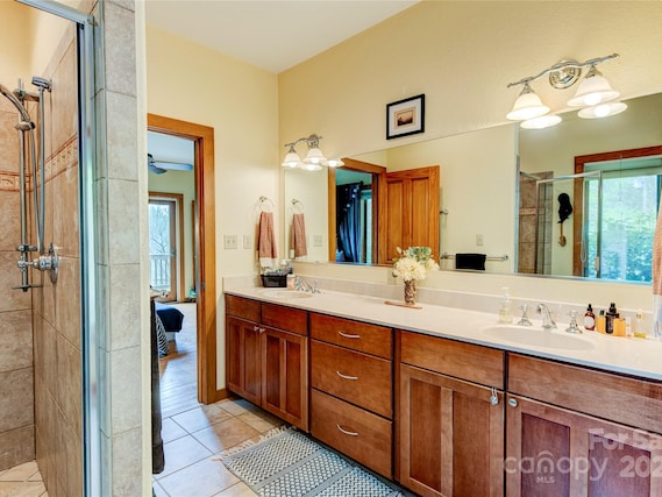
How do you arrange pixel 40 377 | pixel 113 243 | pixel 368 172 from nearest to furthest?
1. pixel 113 243
2. pixel 40 377
3. pixel 368 172

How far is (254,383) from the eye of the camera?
8.49 feet

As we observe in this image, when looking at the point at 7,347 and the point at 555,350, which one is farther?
the point at 7,347

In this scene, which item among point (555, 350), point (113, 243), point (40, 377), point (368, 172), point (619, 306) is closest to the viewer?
point (113, 243)

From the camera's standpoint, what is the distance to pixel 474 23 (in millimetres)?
1994

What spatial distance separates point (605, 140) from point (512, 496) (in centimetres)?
159

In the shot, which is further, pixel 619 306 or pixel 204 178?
pixel 204 178

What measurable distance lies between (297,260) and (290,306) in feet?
3.11

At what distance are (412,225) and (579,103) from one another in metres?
1.08

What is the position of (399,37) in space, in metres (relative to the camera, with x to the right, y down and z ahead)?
(0.46, -1.40, 2.37)

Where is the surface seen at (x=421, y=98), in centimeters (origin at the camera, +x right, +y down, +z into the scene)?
(58, -95, 226)

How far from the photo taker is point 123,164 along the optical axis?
1.03 m

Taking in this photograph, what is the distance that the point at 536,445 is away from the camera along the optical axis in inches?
51.7

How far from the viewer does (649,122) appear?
1.53m

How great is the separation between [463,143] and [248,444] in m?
2.25

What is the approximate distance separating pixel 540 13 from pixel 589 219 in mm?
1048

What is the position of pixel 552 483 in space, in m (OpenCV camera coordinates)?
(0.80, 0.85, 1.28)

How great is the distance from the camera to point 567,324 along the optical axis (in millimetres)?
1696

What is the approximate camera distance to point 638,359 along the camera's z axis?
120 cm

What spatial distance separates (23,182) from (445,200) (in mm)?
2342

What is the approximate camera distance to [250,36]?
2.63 m

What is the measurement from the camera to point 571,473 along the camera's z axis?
123cm

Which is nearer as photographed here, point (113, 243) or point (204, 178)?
point (113, 243)
